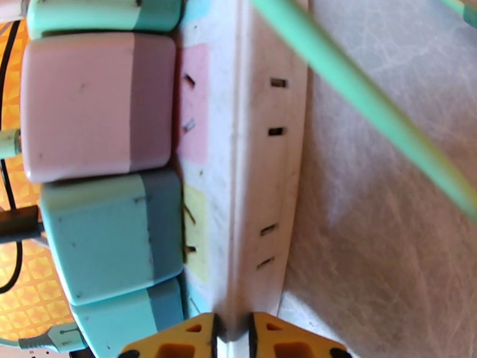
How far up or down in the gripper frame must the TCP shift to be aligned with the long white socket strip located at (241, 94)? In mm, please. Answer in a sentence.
In the gripper's frame, the long white socket strip located at (241, 94) sits relative to its pointing line, up or down, at 76 mm up.
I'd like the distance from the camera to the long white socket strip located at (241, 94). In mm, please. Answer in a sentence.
The camera depth at the long white socket strip located at (241, 94) is 57 mm.
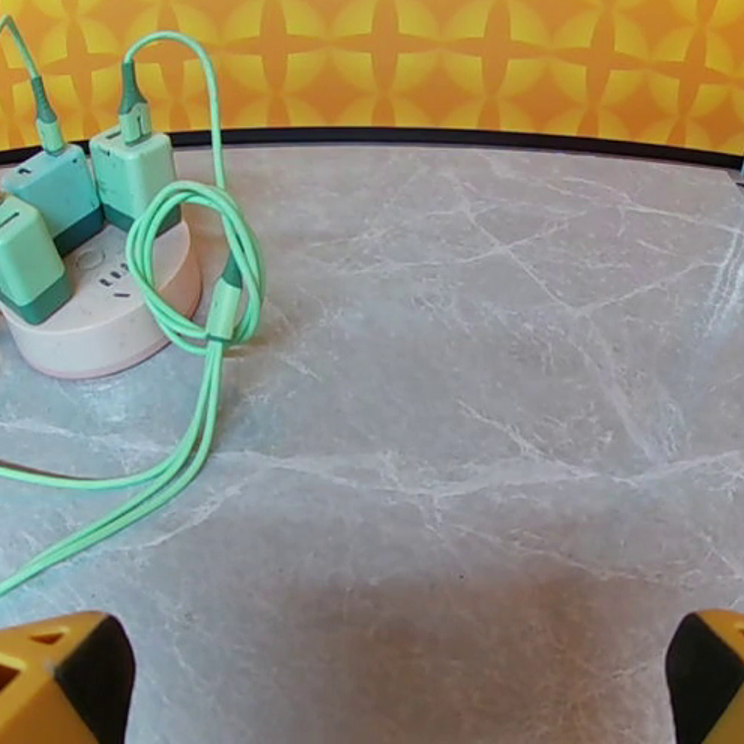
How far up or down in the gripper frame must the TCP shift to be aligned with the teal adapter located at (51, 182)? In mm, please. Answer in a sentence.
In the gripper's frame, the teal adapter located at (51, 182) sits relative to its pointing line, up or down, at 28 mm up.
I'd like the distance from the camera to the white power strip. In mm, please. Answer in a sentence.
The camera depth at the white power strip is 238 mm.
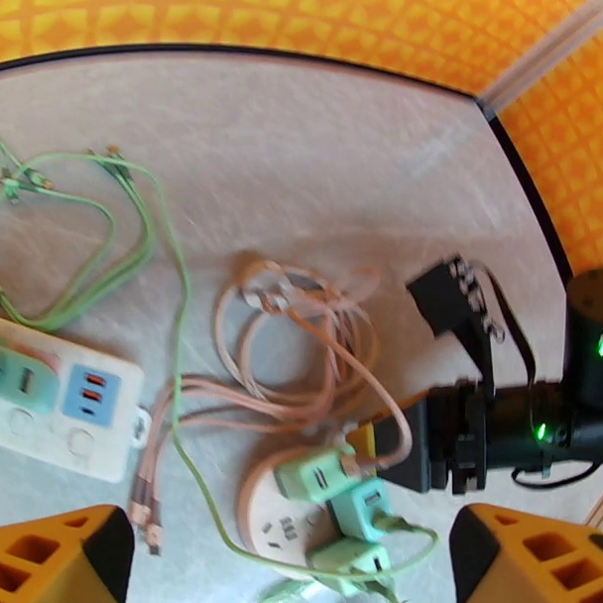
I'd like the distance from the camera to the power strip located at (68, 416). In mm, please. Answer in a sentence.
The camera depth at the power strip located at (68, 416) is 226 mm.
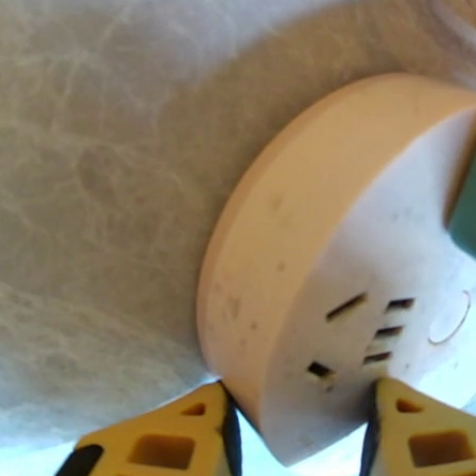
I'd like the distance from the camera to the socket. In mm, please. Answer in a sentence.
The camera depth at the socket is 68 mm.
